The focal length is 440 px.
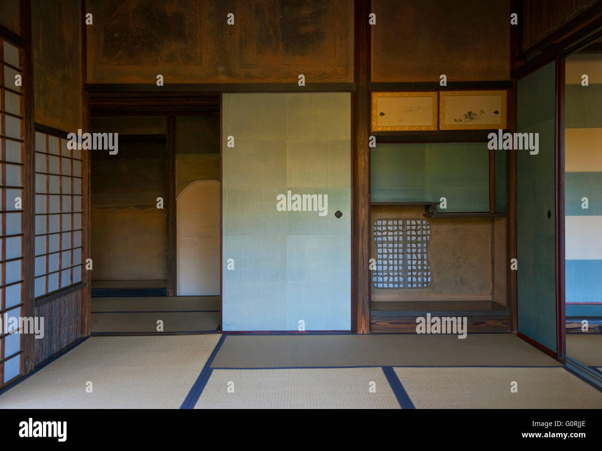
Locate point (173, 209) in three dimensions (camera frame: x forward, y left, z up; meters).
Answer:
(6.00, 1.73, 0.22)

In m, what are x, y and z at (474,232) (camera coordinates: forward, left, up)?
(4.72, -1.86, -0.08)

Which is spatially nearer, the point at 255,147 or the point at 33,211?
the point at 33,211

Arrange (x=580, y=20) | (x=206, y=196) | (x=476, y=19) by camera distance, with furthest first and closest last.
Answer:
(x=206, y=196) → (x=476, y=19) → (x=580, y=20)

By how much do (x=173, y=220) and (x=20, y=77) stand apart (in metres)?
3.05

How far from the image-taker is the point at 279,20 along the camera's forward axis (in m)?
4.12

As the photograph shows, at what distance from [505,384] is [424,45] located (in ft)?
9.86

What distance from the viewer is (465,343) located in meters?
3.84

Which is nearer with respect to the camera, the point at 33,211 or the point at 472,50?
the point at 33,211

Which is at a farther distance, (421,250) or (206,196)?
(206,196)

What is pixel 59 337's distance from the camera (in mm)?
3652

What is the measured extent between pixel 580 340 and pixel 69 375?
13.8 feet

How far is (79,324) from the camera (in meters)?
4.01

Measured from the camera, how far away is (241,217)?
4.20 meters

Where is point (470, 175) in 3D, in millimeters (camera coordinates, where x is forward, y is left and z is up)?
(4632, -1783, 527)

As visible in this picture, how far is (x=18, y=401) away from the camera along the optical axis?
8.83 feet

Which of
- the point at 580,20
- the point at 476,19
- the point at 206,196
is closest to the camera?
the point at 580,20

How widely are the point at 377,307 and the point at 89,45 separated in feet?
12.2

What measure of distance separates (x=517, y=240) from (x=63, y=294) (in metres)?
4.05

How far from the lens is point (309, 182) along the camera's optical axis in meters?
4.20

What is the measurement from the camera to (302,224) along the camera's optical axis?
13.8ft

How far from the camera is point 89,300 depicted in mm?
4185

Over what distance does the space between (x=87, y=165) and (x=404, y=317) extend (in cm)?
333
